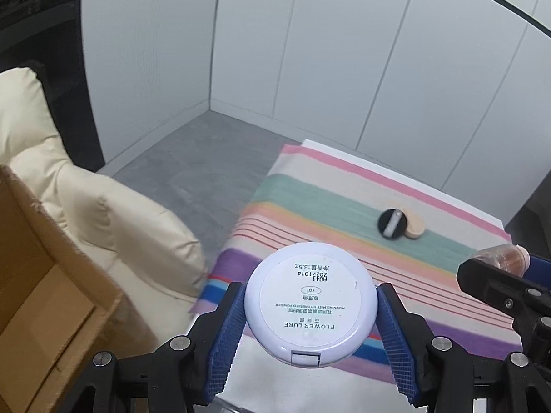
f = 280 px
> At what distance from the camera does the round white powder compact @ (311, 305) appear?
roughly 11 centimeters
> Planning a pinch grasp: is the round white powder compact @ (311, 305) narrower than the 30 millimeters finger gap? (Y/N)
N
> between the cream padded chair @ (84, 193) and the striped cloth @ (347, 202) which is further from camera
the striped cloth
